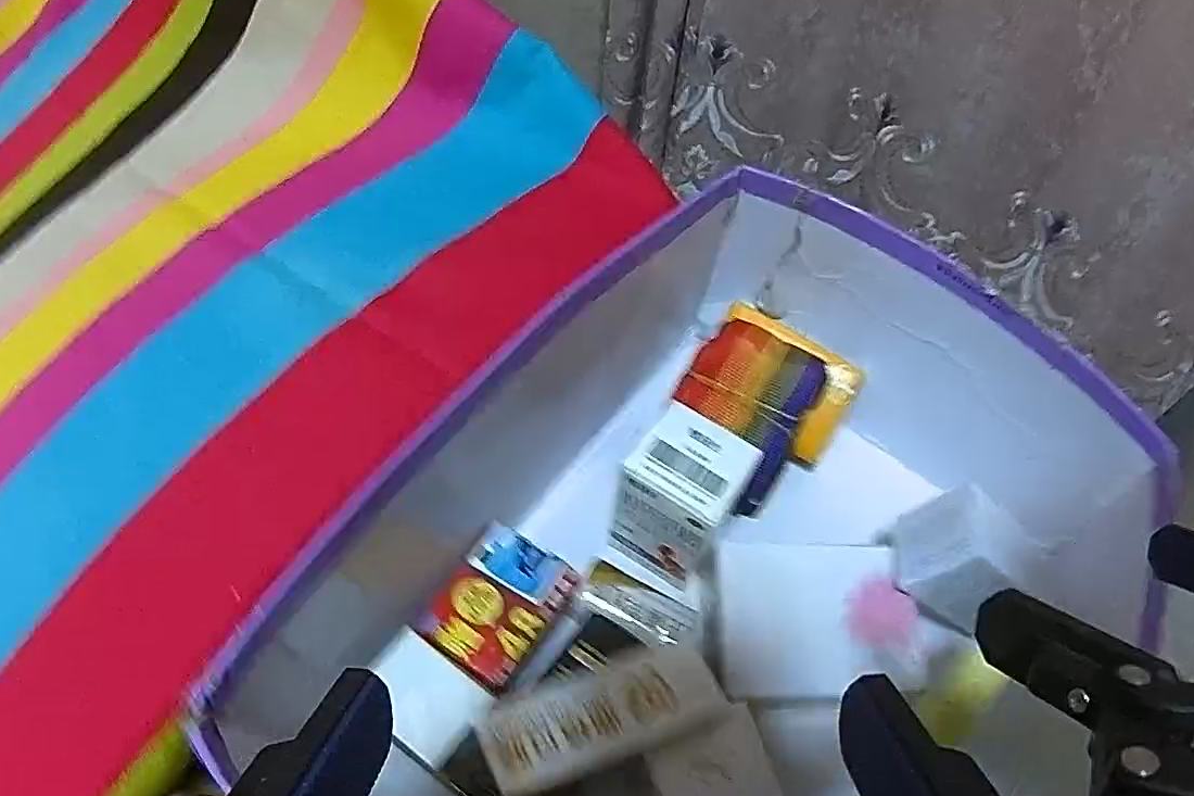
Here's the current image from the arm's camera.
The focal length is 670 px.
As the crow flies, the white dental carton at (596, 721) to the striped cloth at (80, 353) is 24.8 cm.
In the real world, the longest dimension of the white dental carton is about 8.2 cm.
